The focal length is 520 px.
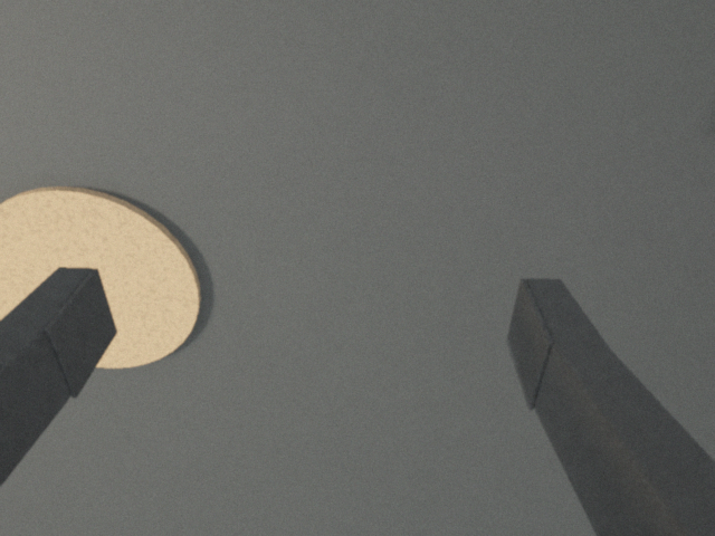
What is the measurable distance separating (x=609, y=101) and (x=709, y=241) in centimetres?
8.8

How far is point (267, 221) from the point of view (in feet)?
0.717

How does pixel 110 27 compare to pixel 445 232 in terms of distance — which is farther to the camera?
pixel 445 232

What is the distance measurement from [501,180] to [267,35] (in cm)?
10.5

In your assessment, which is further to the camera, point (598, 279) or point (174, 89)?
point (598, 279)

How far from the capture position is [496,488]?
1.070 feet

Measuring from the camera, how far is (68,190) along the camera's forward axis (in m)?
0.205

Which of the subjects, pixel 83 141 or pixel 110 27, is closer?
pixel 110 27

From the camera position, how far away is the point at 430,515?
340mm

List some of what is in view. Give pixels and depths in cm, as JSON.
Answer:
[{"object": "coaster", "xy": [122, 255], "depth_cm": 22.1}]

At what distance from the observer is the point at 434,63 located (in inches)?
7.30

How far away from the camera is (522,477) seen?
1.052ft

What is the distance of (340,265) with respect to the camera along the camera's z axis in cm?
23.1

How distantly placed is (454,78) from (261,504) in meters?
0.277

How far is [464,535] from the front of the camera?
0.355 metres

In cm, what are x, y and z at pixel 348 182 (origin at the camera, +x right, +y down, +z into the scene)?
(-0.4, -3.5, 21.0)

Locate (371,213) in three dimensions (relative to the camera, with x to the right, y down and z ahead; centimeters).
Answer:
(0.6, -2.3, 21.8)

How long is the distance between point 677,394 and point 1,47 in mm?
348
